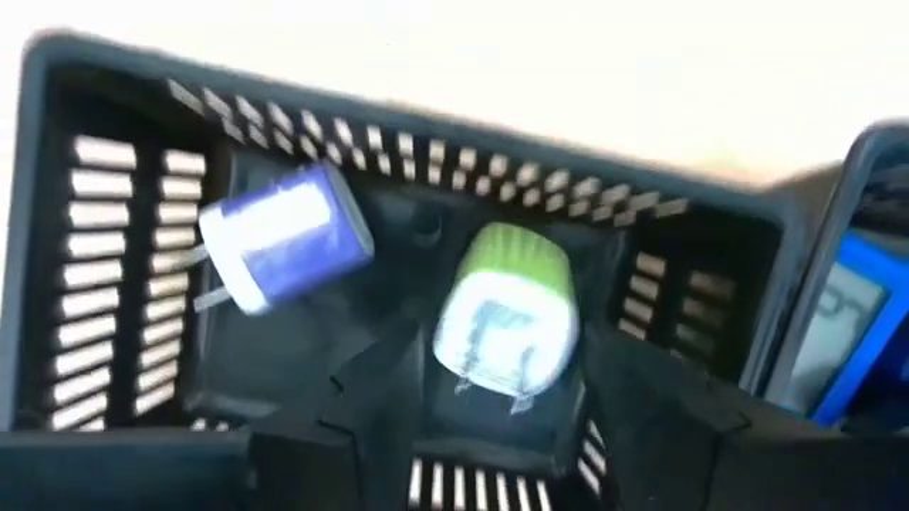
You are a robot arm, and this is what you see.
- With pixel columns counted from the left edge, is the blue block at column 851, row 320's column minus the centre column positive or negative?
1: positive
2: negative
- 1
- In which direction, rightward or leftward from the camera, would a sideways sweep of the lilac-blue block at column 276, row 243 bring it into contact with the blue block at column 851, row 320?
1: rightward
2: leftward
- 1
